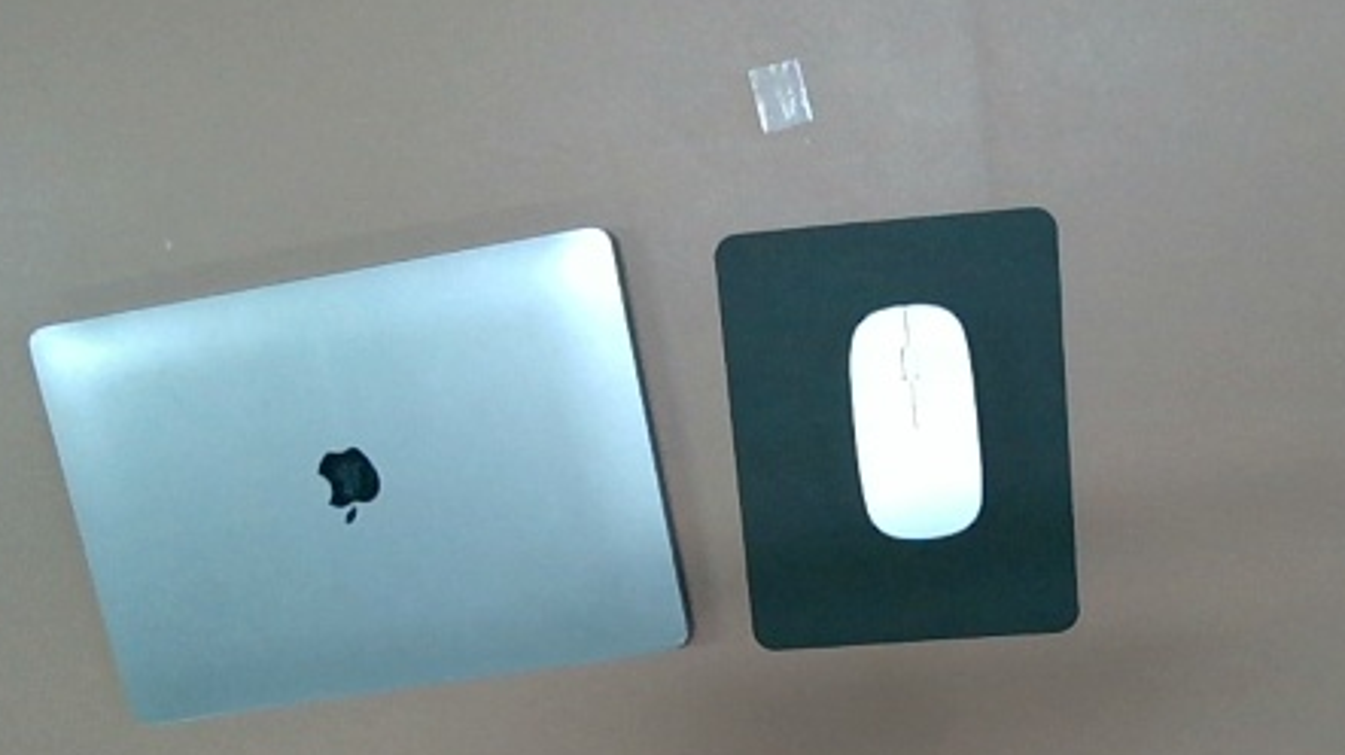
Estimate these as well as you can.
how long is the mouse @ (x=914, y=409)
Best guess, 115 millimeters.
